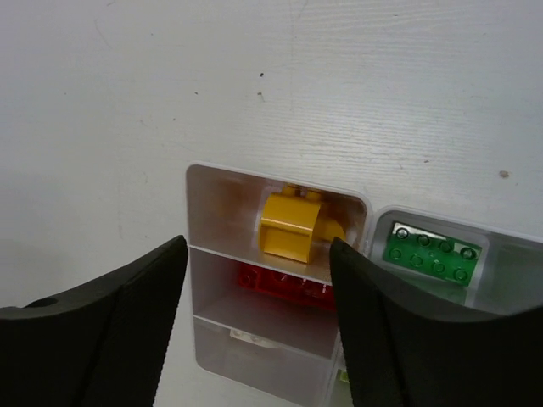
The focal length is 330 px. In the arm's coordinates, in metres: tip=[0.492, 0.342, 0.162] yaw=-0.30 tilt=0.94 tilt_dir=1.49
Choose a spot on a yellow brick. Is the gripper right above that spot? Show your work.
Yellow brick: at (290, 227)
Spot straight below the gripper: (285, 238)
Error right in the picture ≈ 0.004 m
Error up in the picture ≈ 0.008 m
Picture right, in the arm's axes = (cos(yaw), sin(yaw)) = (cos(-0.30), sin(-0.30)) = (0.955, -0.296)
Picture up, in the arm's axes = (-sin(yaw), cos(yaw)) = (0.296, 0.955)
Move = error right × picture right + error up × picture up = 0.004 × (0.955, -0.296) + 0.008 × (0.296, 0.955) = (0.006, 0.006) m
Goal = tip + move = (0.492, 0.342) + (0.006, 0.006) = (0.498, 0.348) m
Length of the move = √(0.006² + 0.006²) = 0.008 m
Lined up (within 0.02 m)? 0.008 < 0.02, so yes
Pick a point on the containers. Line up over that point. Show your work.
Containers: at (204, 199)
Spot straight below the gripper: (285, 238)
Error right in the picture ≈ -0.043 m
Error up in the picture ≈ 0.022 m
Picture right, in the arm's axes = (cos(yaw), sin(yaw)) = (cos(-0.30), sin(-0.30)) = (0.955, -0.296)
Picture up, in the arm's axes = (-sin(yaw), cos(yaw)) = (0.296, 0.955)
Move = error right × picture right + error up × picture up = -0.043 × (0.955, -0.296) + 0.022 × (0.296, 0.955) = (-0.035, 0.034) m
Goal = tip + move = (0.492, 0.342) + (-0.035, 0.034) = (0.457, 0.376) m
Length of the move = √((-0.035)² + 0.034²) = 0.049 m
Lined up to begin with (within 0.02 m)? 0.049 ≥ 0.02, so no
